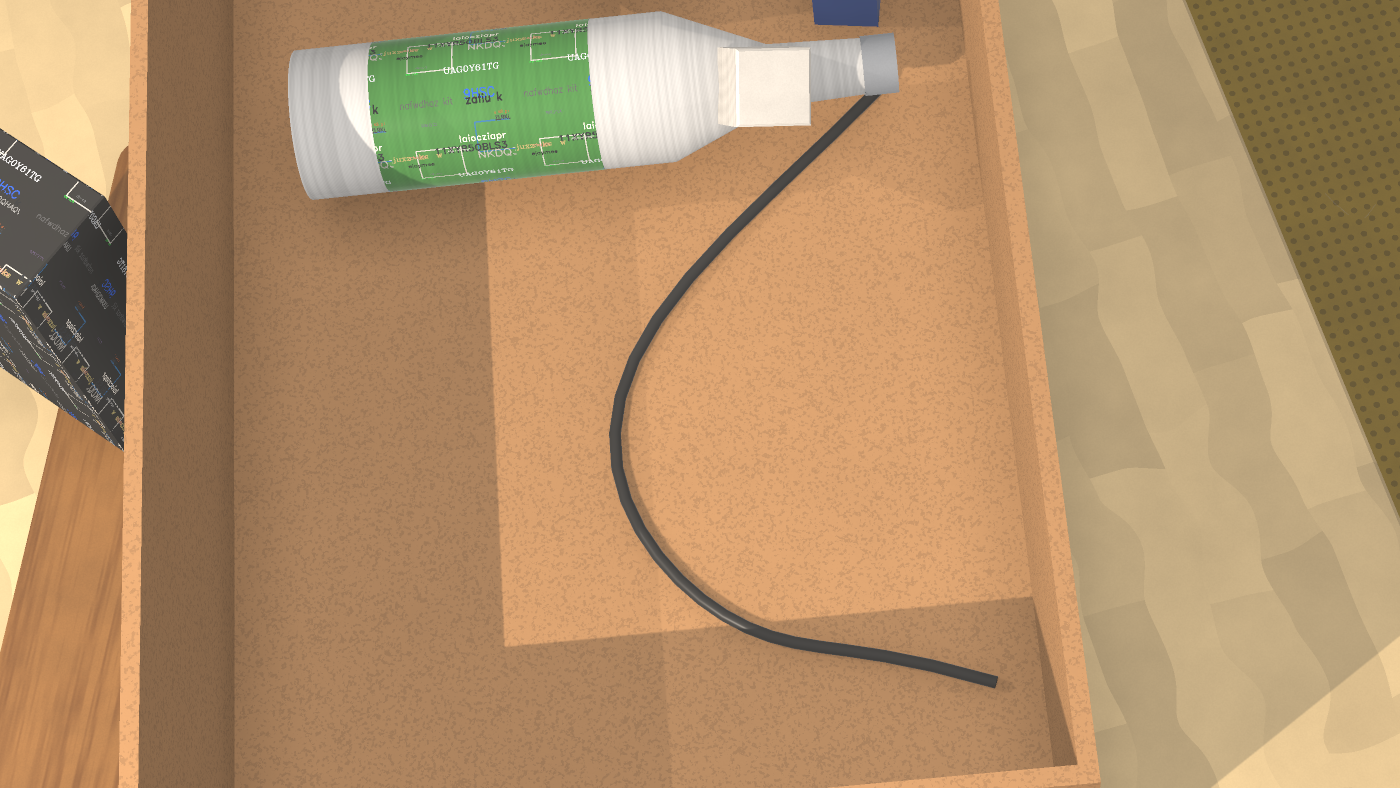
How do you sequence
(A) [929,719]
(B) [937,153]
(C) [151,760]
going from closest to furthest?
(C) [151,760], (A) [929,719], (B) [937,153]

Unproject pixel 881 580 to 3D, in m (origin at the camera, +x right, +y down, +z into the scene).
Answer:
(0.087, 0.089, 1.357)

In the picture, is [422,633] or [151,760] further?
[422,633]

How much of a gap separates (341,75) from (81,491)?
0.801 feet

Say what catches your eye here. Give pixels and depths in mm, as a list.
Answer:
- bottle (531, 100): 1399 mm

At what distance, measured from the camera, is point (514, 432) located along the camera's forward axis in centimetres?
140.5

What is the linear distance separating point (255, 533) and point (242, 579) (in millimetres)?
24

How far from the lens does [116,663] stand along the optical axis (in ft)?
4.521

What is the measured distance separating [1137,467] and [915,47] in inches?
10.12

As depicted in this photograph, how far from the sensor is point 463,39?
4.651ft

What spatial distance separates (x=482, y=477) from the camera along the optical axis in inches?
55.01

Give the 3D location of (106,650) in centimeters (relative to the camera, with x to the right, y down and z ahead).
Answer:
(-28.8, 12.5, 138.1)

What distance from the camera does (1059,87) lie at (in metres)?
1.461

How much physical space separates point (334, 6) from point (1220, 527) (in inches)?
21.36

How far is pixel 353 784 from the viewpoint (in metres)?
1.339

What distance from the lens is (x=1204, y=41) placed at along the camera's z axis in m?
2.363

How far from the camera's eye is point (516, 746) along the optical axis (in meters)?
1.340

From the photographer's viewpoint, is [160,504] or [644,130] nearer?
[160,504]
